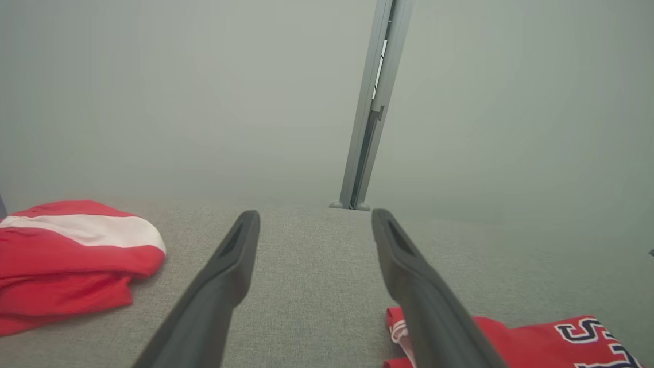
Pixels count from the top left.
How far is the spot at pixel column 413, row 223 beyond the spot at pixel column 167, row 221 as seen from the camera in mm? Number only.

97

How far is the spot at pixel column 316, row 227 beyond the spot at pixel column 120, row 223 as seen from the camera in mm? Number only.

110

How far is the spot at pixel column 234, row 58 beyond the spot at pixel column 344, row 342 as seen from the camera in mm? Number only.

372

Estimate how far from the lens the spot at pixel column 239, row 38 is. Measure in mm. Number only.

591

